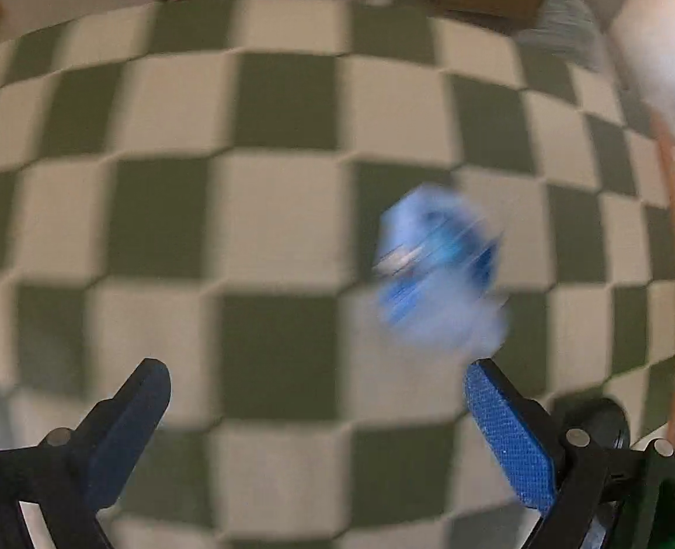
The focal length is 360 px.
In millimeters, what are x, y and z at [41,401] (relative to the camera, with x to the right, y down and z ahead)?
(-181, 82, 155)

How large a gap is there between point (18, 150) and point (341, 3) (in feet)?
0.879

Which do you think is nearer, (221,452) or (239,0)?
(221,452)

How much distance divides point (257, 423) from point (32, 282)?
0.163 meters

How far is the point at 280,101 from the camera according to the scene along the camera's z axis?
0.203 meters

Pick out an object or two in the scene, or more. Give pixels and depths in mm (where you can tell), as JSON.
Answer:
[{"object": "crumpled blue-and-white wrapper", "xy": [438, 270]}, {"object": "green-and-cream checkered rug", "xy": [279, 221], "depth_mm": 195}]

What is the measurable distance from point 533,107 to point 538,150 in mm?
43

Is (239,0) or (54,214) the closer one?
(54,214)

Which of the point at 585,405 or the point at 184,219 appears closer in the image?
the point at 184,219

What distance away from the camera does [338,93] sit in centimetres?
21.1

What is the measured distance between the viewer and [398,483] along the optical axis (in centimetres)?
19.1

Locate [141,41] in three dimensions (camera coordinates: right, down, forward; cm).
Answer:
(-13.9, -16.7, 18.8)

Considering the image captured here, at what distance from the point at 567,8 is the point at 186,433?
34.52 inches

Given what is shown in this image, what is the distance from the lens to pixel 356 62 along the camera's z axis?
217mm

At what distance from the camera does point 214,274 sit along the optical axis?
185 mm

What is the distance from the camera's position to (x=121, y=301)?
17.3cm

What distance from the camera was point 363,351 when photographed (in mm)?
197

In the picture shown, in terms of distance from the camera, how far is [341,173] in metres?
0.205
